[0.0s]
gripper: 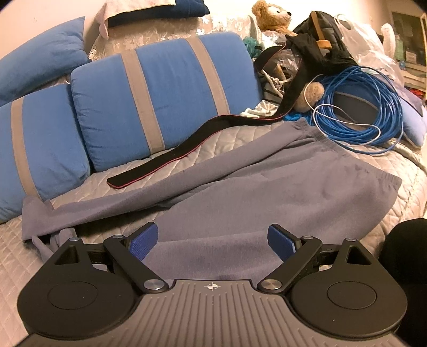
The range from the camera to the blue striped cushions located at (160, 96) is 490 mm.
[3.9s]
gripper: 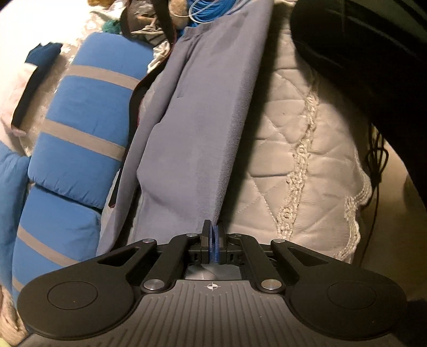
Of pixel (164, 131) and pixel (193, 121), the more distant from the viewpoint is pixel (164, 131).
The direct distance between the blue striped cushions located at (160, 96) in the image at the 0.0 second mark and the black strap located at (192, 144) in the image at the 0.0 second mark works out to 162 mm.
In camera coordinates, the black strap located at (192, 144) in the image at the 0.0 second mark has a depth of 506 mm.
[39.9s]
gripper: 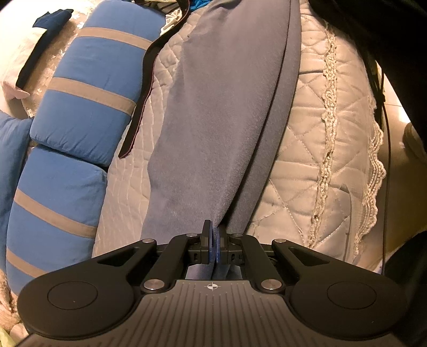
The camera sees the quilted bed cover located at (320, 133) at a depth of 155 mm.
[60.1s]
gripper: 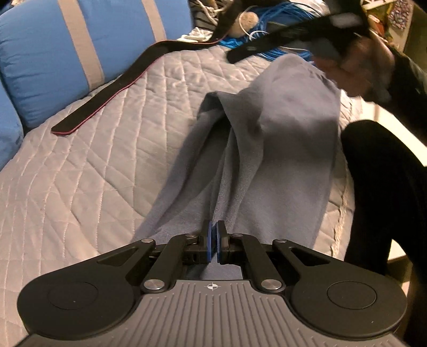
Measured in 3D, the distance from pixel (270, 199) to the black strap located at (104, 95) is 375 mm.
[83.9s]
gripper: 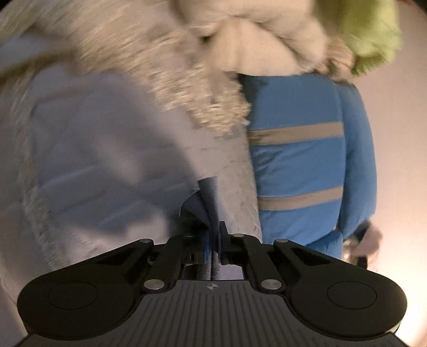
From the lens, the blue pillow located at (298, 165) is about 523 mm away.
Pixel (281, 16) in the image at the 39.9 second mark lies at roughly 188 mm from the camera.
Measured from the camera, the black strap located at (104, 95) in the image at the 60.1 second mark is 343 mm away.
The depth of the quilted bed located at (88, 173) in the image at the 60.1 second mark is 234 mm.
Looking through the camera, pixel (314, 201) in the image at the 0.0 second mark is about 261 mm away.
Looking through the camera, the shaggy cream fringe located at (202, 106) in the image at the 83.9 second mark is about 223 mm away.
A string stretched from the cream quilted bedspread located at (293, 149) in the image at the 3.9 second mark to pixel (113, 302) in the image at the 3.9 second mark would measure 156 mm.
